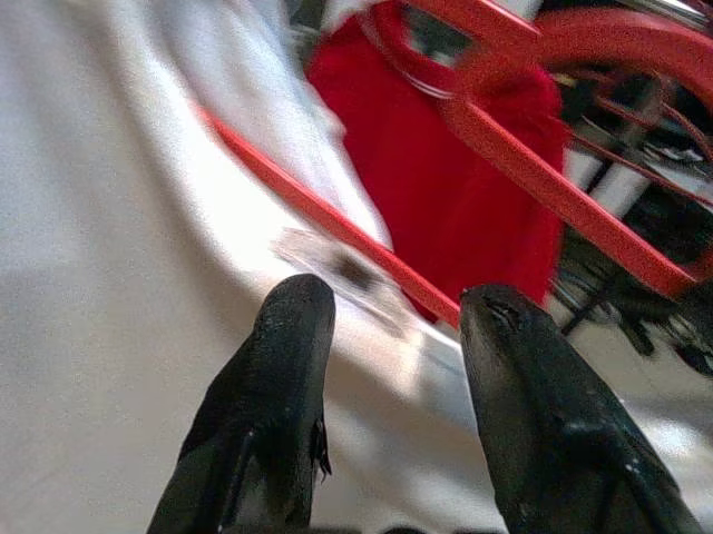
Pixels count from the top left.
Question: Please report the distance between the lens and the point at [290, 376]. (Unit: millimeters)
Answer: ~66 mm

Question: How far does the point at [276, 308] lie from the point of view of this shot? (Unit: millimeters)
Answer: ~79 mm

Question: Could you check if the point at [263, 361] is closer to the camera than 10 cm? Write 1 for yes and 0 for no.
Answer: 1

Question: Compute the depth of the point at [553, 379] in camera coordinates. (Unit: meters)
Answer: ~0.065 m

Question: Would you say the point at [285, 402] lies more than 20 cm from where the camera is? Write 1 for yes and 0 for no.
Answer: 0

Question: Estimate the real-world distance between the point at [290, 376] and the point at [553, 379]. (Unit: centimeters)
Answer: ~3.8 cm

